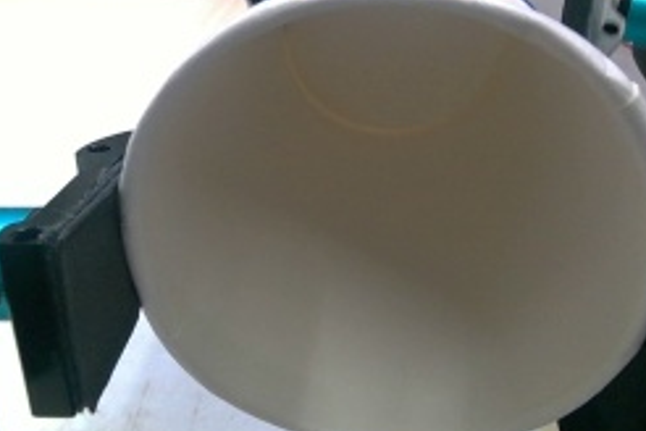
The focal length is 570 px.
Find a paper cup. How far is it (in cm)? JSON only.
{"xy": [303, 132], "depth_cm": 10.2}
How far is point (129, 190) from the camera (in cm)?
8.1
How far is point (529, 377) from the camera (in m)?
0.087
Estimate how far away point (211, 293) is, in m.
0.089
